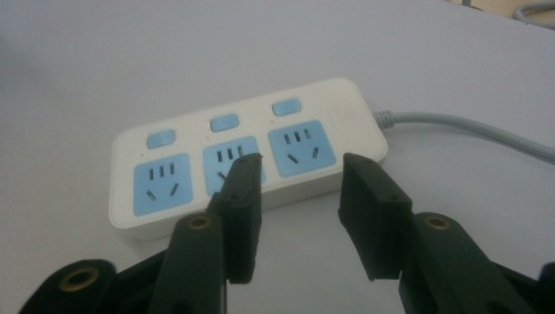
(1) Find the depth of the power strip at x=263, y=130. Give it in millimeters. Roughly is fine.
Solution: ~180 millimeters
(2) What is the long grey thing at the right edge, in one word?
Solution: Cable
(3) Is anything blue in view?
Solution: Yes, there are blue panels and switches in view.
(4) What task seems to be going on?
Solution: The gripper seems to be reaching for a power strip.
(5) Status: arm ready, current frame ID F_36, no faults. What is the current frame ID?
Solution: The current frame ID is F_36.
(6) Would you say the spot at x=501, y=113 or the spot at x=265, y=209 is farther from the camera?
Solution: The spot at x=501, y=113
